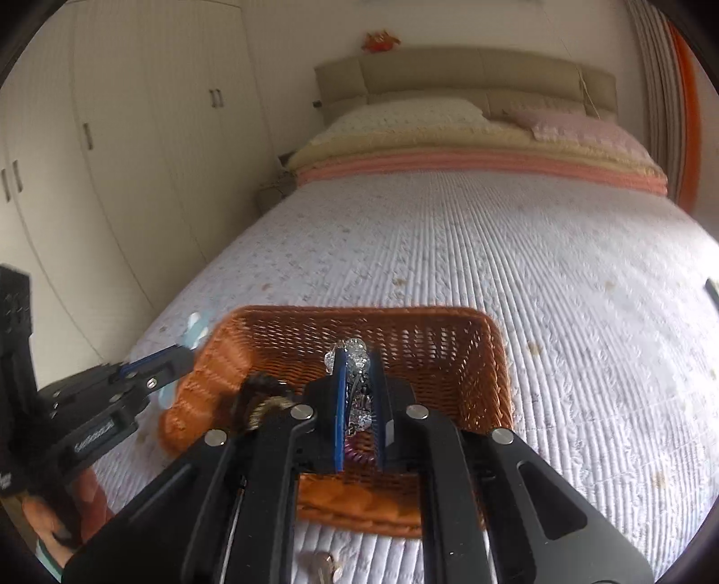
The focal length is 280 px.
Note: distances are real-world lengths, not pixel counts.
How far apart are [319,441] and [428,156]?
101.9 centimetres

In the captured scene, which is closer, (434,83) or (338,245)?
(338,245)

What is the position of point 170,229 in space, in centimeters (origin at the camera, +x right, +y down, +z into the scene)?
(-88.1, -29.6, 106.5)

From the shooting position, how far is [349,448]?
0.638 feet

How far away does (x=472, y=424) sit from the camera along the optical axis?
0.183 metres

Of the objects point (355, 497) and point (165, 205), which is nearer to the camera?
point (355, 497)

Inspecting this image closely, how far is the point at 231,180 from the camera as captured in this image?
4.700ft

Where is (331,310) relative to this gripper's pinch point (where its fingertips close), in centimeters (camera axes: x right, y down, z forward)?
(-2.8, -1.8, 14.4)

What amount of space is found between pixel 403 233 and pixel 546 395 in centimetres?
39.4

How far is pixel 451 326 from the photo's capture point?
24.0 centimetres

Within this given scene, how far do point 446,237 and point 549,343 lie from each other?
0.939ft

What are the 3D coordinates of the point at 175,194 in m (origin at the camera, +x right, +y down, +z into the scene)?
(-0.879, -0.473, 1.066)

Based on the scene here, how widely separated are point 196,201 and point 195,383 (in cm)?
130.4

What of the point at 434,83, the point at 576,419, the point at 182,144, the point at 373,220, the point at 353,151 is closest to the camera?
the point at 576,419

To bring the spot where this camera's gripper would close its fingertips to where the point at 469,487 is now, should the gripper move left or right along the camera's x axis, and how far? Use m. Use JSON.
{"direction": "right", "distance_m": 0.026}

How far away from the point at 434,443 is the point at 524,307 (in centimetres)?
31.4

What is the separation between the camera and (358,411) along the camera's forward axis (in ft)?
0.364

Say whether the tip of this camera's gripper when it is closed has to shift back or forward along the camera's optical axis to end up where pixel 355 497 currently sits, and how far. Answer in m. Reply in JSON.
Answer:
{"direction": "forward", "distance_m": 0.027}

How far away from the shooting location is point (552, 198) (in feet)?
1.959

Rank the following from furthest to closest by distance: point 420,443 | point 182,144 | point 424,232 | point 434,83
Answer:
point 434,83 > point 182,144 > point 424,232 > point 420,443

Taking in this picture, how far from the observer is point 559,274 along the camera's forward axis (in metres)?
0.350

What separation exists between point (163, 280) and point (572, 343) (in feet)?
4.589

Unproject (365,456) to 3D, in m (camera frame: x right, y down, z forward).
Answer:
(0.006, 0.126, 0.187)

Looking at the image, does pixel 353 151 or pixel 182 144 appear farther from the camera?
pixel 182 144

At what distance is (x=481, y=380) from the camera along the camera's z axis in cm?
19.5

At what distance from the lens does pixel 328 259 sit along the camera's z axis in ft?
1.623

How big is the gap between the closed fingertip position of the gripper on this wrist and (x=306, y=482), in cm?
13.2
